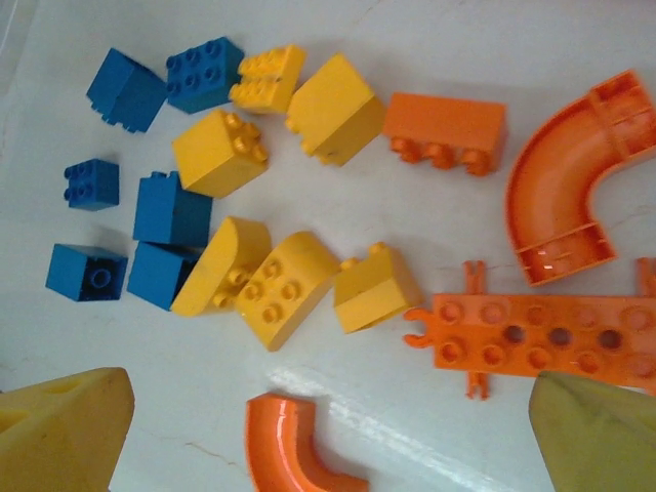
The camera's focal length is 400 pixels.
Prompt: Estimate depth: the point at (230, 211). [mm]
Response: It's 250 mm away.

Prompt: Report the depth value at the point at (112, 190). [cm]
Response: The depth is 29 cm.

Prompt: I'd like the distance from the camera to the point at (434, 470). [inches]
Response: It's 7 in away.

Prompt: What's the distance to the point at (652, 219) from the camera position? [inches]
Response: Maybe 6 in.

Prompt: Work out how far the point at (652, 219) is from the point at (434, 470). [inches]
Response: Just about 6 in.

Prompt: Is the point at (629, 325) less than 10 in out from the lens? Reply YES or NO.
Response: YES

